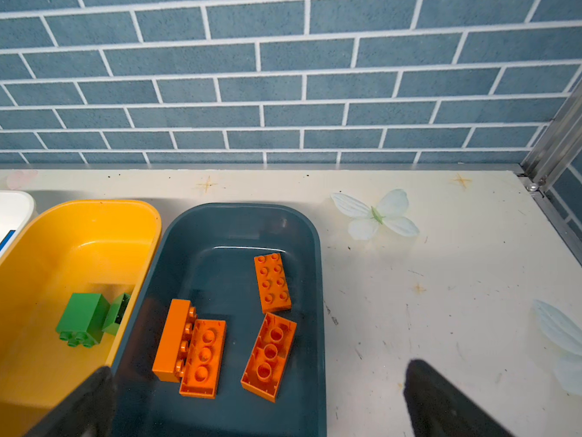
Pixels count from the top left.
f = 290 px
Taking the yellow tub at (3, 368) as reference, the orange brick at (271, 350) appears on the right side in the photo.
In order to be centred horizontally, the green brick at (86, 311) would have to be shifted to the right.
